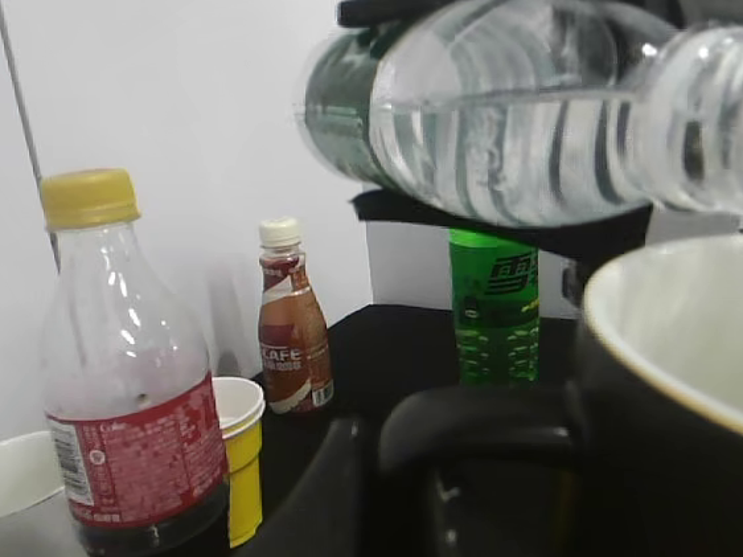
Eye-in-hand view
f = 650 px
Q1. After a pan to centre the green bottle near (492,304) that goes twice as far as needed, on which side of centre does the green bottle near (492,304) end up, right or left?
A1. left

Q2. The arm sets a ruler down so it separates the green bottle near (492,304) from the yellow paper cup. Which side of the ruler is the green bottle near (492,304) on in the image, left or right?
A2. right

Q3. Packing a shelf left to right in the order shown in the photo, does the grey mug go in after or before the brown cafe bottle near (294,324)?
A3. before

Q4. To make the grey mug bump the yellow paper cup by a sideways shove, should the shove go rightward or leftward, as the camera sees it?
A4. rightward

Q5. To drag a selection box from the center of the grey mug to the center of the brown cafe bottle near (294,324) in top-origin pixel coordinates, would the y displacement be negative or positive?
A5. negative

